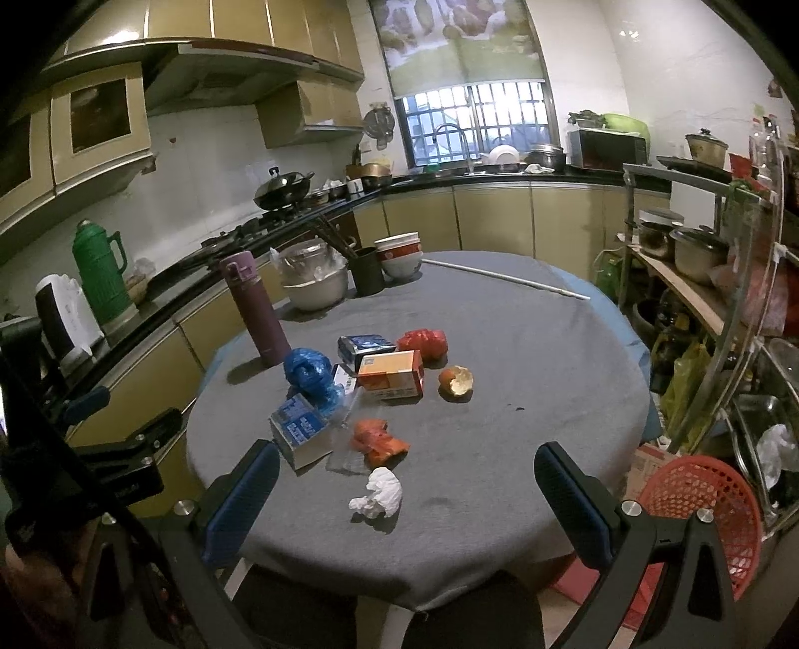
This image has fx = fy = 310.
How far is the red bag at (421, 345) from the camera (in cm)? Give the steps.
True size ~ 7.8 cm
Edge pixels: (397, 345), (447, 345)
Size in the image = 447 - 397 = 50 px
Distance = focal length * true size / size in the image = 310 * 7.8 / 50 = 48.4 cm
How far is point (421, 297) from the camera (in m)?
0.660
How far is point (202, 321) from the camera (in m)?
0.683
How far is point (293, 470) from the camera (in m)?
0.340
